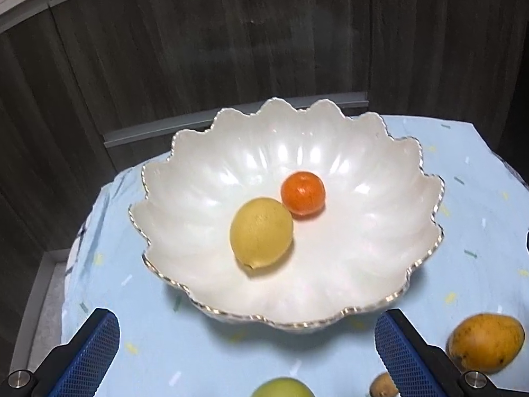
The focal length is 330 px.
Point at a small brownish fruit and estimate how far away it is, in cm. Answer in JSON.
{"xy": [382, 386], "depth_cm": 19.5}
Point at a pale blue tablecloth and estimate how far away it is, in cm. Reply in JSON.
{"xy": [166, 337], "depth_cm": 26.0}
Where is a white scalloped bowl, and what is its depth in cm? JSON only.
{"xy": [198, 189], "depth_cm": 35.5}
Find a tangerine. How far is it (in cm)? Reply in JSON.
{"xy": [302, 193], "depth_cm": 30.9}
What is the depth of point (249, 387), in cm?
22.5
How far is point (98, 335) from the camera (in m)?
0.088
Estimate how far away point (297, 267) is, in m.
0.289
